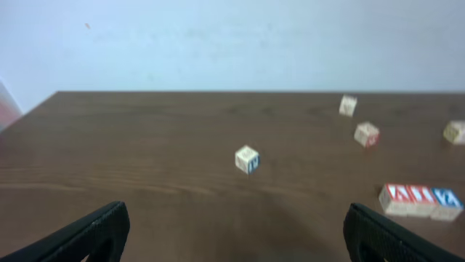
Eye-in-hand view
end effector tip to the block located at <248, 156> distance (cm)	31.1
